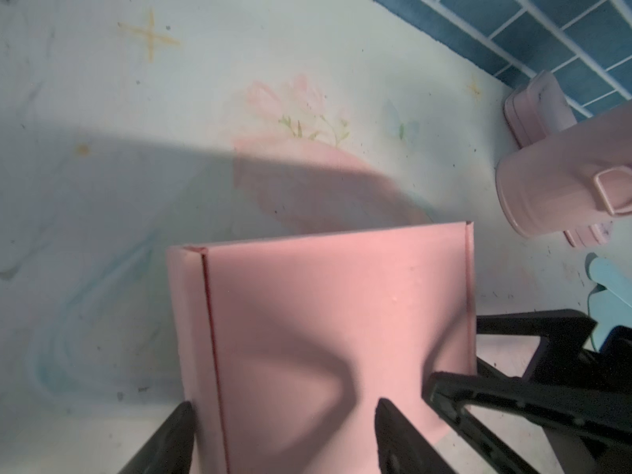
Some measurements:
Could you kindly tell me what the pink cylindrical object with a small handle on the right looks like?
A pink mug or cup
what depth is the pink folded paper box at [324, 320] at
3.9 inches.
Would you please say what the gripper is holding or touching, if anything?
The gripper's dark fingers appear to be at a pink, box-like object, touching or nearly touching its right side.
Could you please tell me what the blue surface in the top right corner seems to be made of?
It seems to be made of tiles with pale grout lines between them.
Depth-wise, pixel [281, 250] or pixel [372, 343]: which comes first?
Pixel [281, 250].
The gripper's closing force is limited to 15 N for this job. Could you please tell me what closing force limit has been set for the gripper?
The gripper's closing force limit is 15 N.
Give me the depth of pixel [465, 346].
6.0 inches.
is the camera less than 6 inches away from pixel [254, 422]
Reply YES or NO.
YES.
